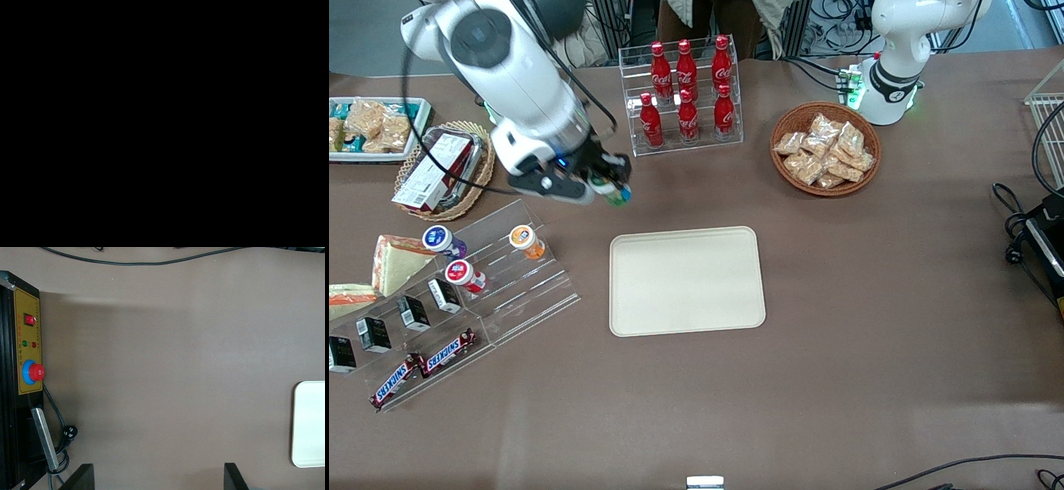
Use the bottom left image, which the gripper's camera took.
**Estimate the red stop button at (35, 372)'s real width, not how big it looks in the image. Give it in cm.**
About 3.2 centimetres across.

